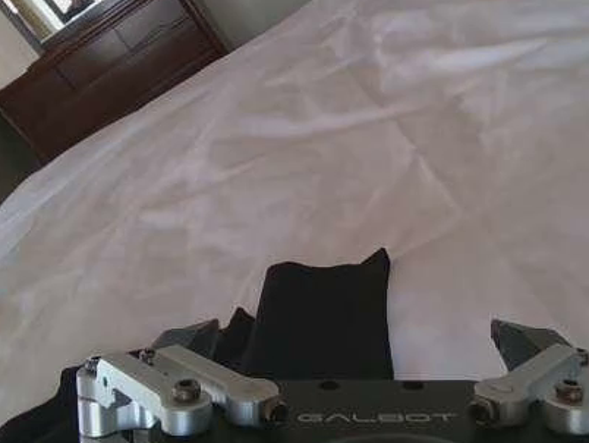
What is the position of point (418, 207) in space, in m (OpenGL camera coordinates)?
(0.095, 0.011, -0.437)

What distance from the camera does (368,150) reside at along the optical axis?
0.555 metres

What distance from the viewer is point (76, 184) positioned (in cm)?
114.0

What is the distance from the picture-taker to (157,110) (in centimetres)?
130.2

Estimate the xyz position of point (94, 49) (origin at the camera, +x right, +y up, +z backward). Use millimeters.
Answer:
(-1003, 867, -2911)

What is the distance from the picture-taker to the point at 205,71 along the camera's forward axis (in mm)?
1478

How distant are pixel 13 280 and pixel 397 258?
2.227 feet

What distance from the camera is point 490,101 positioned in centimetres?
48.0

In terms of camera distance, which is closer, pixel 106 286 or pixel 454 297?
pixel 454 297

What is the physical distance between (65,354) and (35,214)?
2.073ft

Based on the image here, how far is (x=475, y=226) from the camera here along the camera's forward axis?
0.356 meters

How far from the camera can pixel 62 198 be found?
1120 mm

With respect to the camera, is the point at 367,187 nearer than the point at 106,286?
Yes

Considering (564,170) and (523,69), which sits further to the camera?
(523,69)

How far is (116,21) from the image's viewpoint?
2.861 m

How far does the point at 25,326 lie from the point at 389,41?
56.9cm

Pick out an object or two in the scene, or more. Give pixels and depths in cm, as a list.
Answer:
- black sleeve (320,307): 36.2 cm

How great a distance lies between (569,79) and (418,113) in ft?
0.507
